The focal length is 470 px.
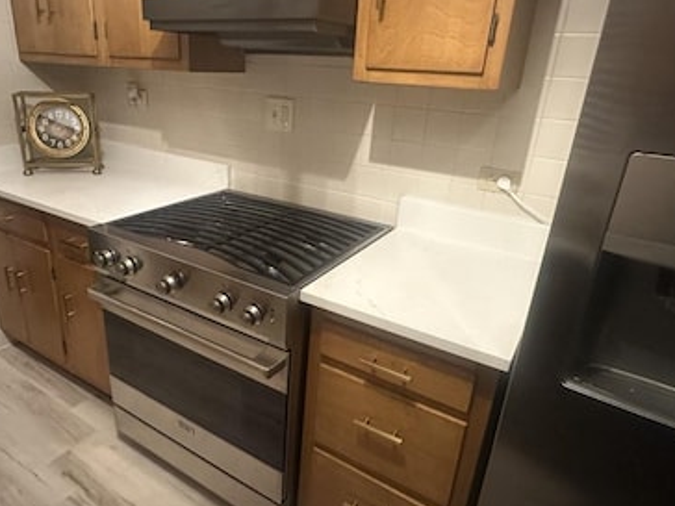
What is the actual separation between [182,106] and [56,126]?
0.59 meters

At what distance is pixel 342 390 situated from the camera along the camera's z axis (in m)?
1.20

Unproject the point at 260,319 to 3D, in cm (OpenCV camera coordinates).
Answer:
(-20, 17, 116)

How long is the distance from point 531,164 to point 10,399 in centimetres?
217

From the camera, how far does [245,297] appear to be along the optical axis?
116 cm

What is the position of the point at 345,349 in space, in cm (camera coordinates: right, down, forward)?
(1, 23, 115)

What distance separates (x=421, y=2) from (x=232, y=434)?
124 centimetres

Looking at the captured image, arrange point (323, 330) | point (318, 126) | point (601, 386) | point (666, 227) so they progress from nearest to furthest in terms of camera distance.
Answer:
point (666, 227), point (601, 386), point (323, 330), point (318, 126)

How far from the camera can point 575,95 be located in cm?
129

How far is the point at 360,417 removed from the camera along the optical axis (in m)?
1.20

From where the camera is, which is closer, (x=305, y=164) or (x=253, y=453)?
(x=253, y=453)

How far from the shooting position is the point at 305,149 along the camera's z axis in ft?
5.58

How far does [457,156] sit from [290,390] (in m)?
0.85

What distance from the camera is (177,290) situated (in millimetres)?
1266

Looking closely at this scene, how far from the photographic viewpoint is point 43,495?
1.49 m

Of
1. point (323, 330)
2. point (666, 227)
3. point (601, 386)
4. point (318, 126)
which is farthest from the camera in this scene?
point (318, 126)

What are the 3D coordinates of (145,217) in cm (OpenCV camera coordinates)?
(-65, -12, 150)

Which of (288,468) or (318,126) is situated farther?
(318,126)

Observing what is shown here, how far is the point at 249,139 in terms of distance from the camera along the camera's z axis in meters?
1.80

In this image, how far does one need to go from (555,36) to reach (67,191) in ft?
5.58

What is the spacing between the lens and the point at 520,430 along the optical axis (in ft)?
2.89

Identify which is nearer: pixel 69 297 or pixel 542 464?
pixel 542 464

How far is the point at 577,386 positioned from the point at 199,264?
87 centimetres
